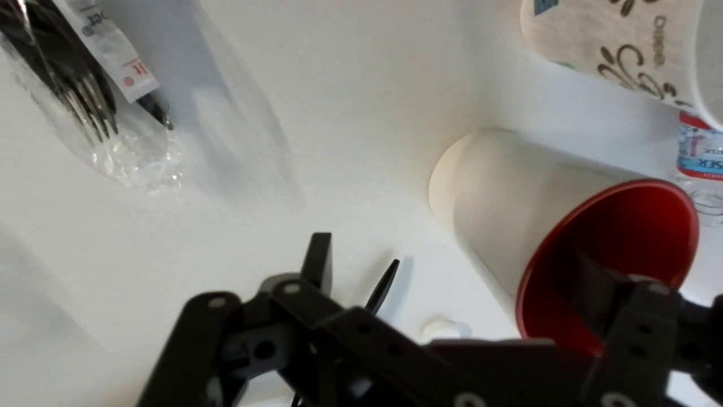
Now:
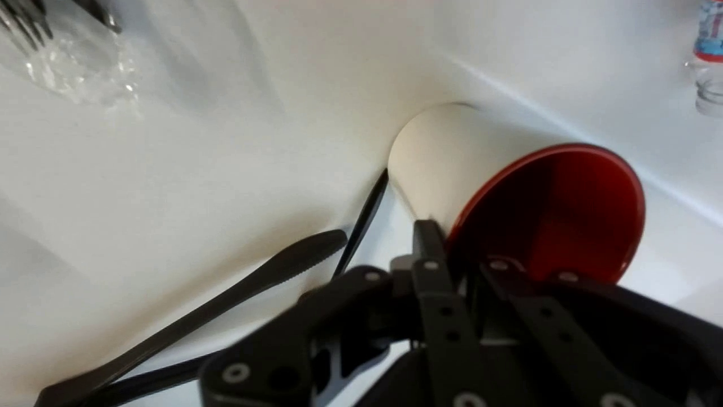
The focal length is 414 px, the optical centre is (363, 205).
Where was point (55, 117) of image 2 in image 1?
[105, 197]
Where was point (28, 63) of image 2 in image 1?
[94, 153]
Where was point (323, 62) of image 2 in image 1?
[343, 161]
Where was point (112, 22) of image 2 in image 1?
[167, 121]
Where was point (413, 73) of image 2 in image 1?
[422, 173]
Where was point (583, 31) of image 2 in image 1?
[574, 144]
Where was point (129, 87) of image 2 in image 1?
[174, 176]
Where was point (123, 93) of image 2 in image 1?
[168, 181]
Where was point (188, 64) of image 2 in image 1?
[226, 158]
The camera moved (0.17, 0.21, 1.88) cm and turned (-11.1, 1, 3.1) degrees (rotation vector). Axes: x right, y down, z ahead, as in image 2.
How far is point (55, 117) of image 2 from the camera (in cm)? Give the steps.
Match in image 1: (105, 197)
Lens distortion: small
Without the rotation = (105, 197) rotated by (11.1, -1, -3.1) degrees = (87, 130)
Parallax in x = 87 − 55 = 32 px
Pixels from centre = 87 − 363 = -276 px
Depth = (focal length × move right − pixels from centre × move ahead) / parallax = (414 × 0.17 − (-276) × 1.88) / 32 = (70.38 − (-518.88)) / 32 = 589.26 / 32 = 18.4 cm
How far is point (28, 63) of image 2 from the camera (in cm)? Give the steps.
Match in image 1: (94, 153)
Lens distortion: small
Without the rotation = (94, 153) rotated by (11.1, -1, -3.1) degrees = (67, 83)
Parallax in x = 67 − 28 = 39 px
Pixels from centre = 67 − 363 = -296 px
Depth = (focal length × move right − pixels from centre × move ahead) / parallax = (414 × 0.17 − (-296) × 1.88) / 39 = (70.38 − (-556.48)) / 39 = 626.86 / 39 = 16.1 cm
